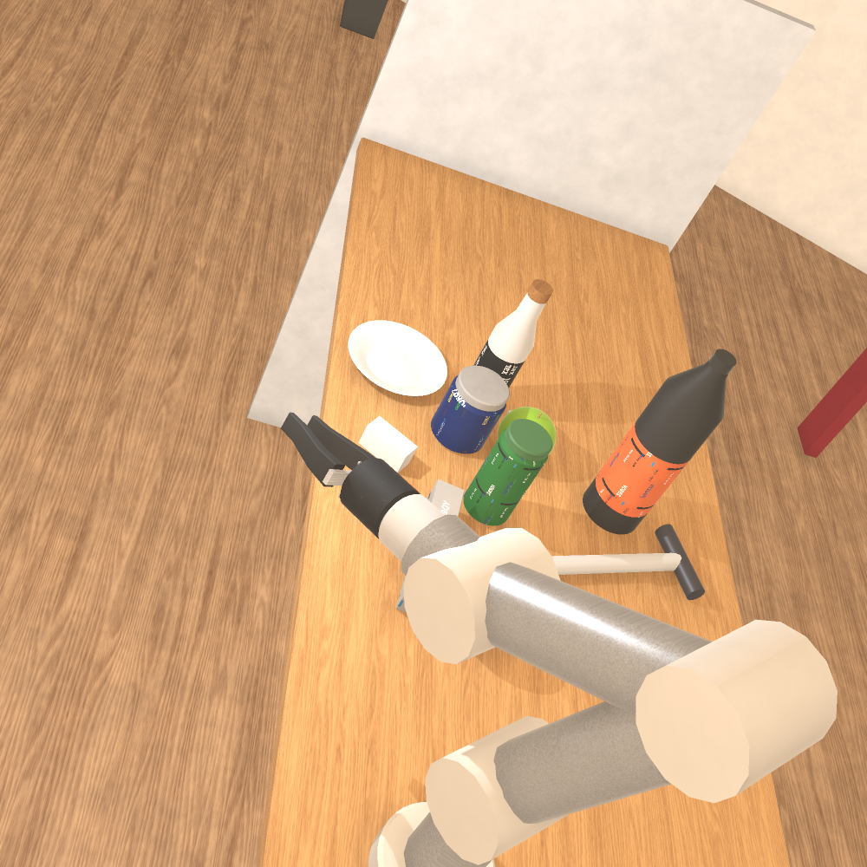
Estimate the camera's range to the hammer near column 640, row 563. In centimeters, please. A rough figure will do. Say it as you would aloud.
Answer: one hundred fifty-seven centimetres
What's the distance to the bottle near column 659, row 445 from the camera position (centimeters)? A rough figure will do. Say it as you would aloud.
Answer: one hundred fifty-one centimetres
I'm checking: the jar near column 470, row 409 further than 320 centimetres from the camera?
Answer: no
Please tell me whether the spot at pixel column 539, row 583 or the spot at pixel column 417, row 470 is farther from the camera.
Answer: the spot at pixel column 417, row 470
